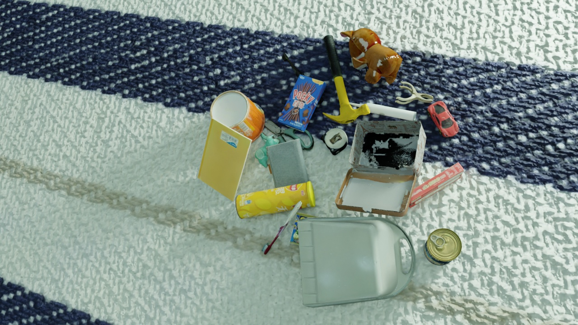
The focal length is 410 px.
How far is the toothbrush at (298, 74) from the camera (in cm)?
126.2
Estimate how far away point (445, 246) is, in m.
0.952
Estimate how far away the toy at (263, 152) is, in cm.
121.5
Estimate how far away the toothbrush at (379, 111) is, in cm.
117.0
